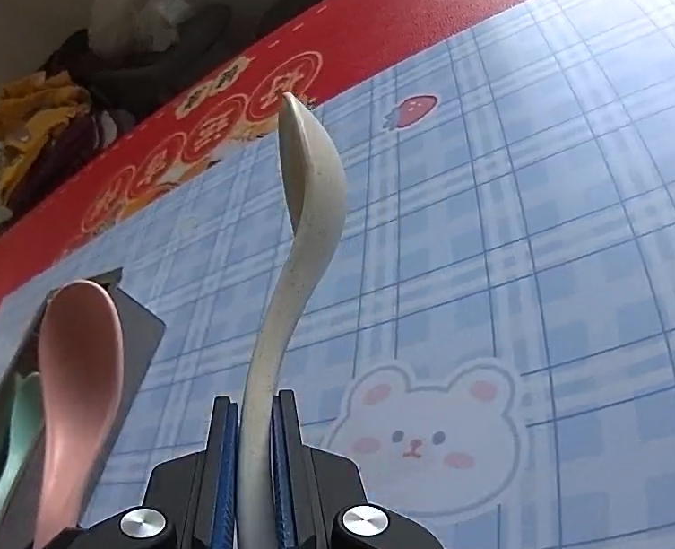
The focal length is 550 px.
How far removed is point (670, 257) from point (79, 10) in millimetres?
1410

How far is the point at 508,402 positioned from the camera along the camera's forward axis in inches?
5.82

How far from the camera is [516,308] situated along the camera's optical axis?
6.51 inches

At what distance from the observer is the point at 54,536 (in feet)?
0.47

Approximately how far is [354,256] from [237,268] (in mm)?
75

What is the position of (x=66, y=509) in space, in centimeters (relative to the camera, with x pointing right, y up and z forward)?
(-8.4, -7.5, 14.9)

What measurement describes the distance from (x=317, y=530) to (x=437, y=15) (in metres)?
0.32

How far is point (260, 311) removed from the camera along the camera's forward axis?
0.797ft

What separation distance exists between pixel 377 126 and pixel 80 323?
0.18m

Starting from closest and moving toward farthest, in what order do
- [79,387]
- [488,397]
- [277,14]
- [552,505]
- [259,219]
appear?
[552,505]
[488,397]
[79,387]
[259,219]
[277,14]

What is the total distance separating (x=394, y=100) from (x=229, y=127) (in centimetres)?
16.9

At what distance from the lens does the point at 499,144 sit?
21.4 cm

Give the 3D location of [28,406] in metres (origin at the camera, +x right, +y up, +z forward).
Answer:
(-0.171, -0.075, 0.269)

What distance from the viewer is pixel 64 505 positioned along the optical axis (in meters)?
0.15

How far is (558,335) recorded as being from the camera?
15.1 centimetres

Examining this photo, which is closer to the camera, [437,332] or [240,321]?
[437,332]

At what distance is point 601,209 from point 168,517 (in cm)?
15.5

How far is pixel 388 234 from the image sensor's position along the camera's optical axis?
223 mm

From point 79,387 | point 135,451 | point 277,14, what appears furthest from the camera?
point 277,14

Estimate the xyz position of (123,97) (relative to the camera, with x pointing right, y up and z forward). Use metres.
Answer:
(-0.405, 0.347, 0.977)

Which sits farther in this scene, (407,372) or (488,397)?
(407,372)

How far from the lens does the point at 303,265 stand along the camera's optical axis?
0.421 feet

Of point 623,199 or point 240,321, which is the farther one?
point 240,321
